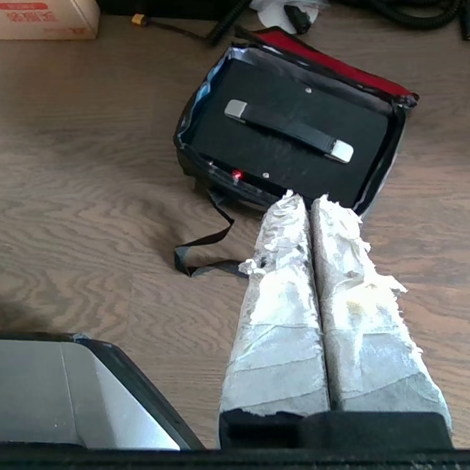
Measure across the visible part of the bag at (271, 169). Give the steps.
Physical size: about 28.8 cm
Endpoints: (178, 125), (364, 213)
Size in the image = sqrt((364 - 178)^2 + (213 - 125)^2) = 206 px
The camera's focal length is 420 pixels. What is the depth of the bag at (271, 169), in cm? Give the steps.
Depth = focal length * physical size / size in the image = 420 * 28.8 / 206 = 58.7 cm
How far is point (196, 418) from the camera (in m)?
0.66
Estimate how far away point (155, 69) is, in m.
0.81
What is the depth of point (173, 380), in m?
0.67
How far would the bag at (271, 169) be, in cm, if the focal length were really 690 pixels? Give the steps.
Depth = focal length * physical size / size in the image = 690 * 28.8 / 206 = 96.5 cm
